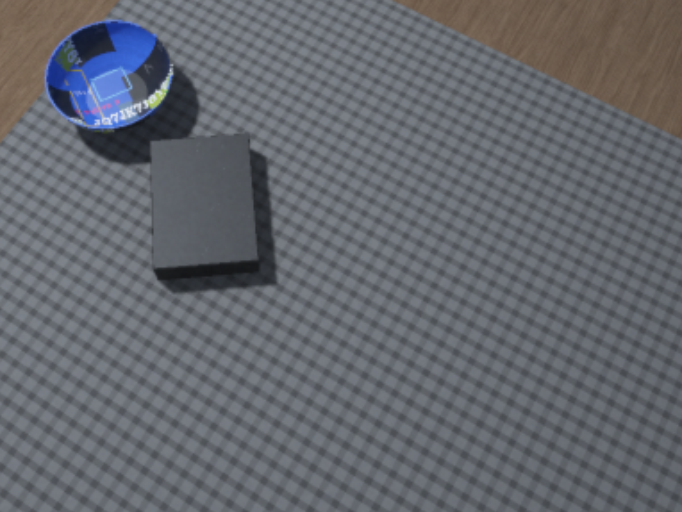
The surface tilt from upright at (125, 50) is 42°.
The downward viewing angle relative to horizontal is 70°.
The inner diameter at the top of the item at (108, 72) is 0.09 meters.
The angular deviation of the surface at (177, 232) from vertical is 90°.
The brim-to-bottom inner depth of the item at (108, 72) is 0.03 meters.
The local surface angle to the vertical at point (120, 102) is 90°.
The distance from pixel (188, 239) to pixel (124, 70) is 0.16 meters.
